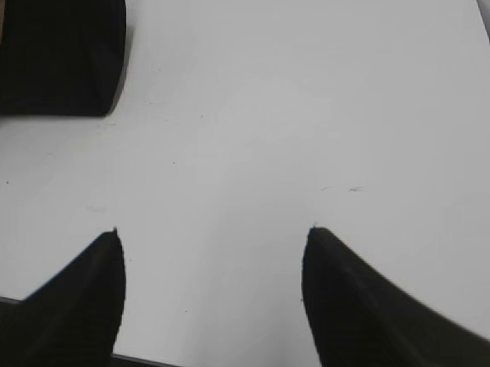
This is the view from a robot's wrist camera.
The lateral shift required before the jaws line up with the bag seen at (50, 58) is 5.7 in to the left.
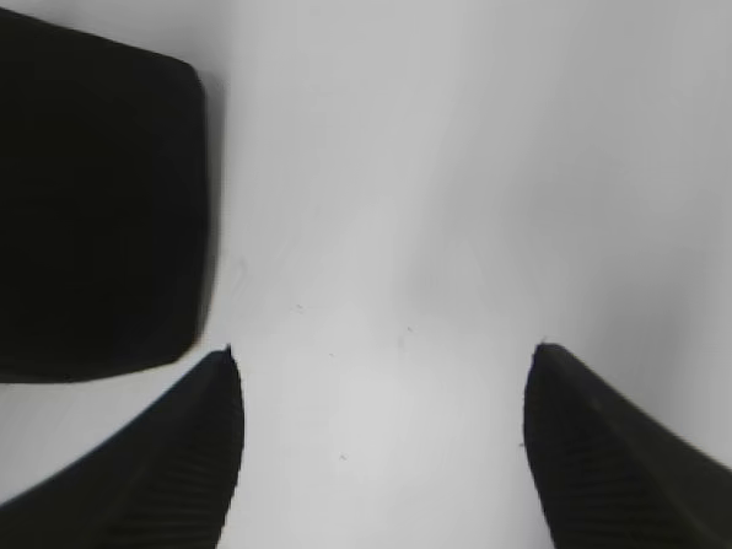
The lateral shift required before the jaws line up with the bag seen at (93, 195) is 4.4 in to the left.
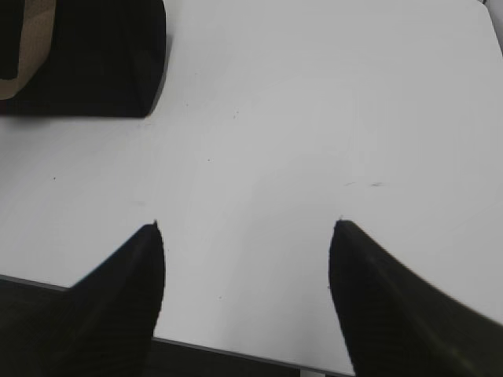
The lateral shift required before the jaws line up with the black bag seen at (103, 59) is 5.3 in to the left.
